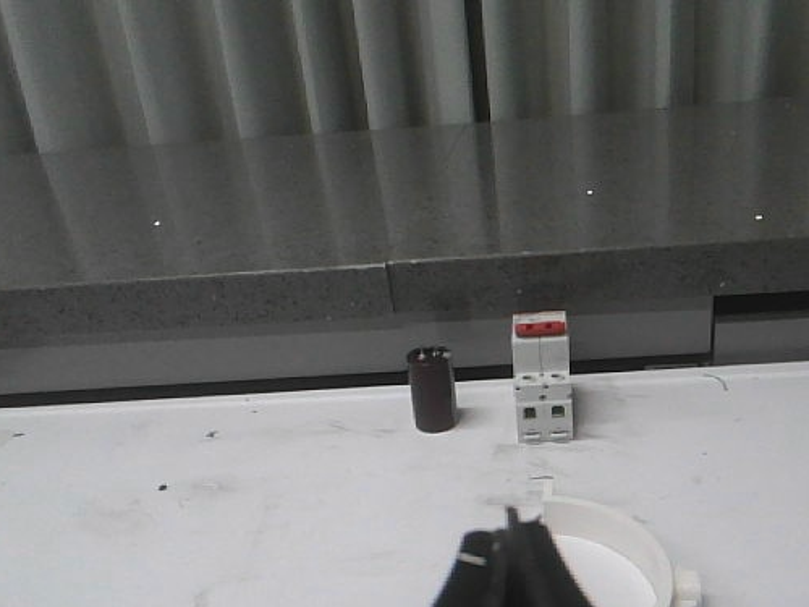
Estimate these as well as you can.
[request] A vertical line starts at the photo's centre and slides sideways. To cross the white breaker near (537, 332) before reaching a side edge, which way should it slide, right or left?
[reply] right
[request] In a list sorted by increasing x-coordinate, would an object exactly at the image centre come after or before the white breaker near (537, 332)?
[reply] before
